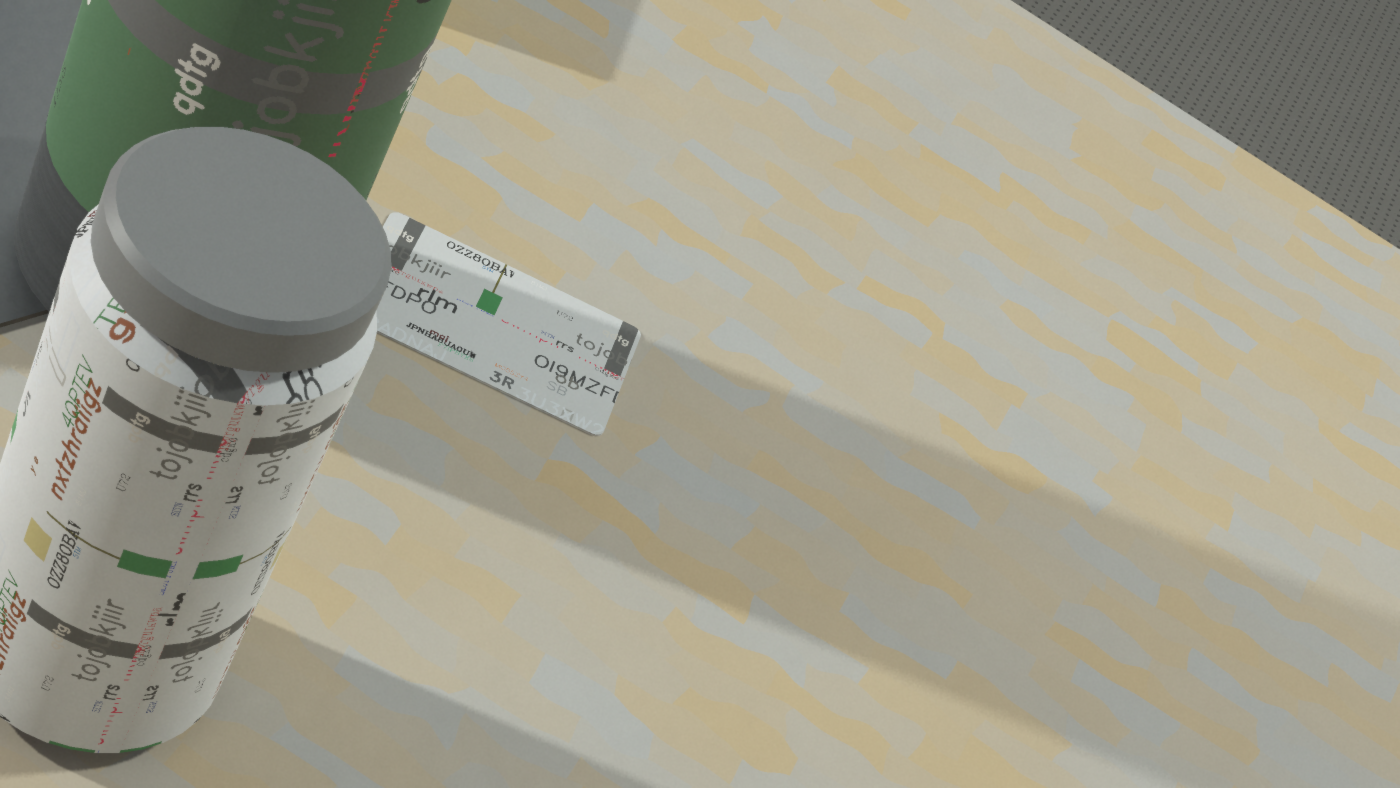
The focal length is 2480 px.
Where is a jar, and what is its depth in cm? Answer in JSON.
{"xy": [175, 428], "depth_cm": 50.7}
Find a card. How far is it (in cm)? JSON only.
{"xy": [503, 326], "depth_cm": 74.9}
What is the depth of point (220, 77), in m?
0.610
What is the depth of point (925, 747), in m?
0.699
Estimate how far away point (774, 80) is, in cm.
90.2
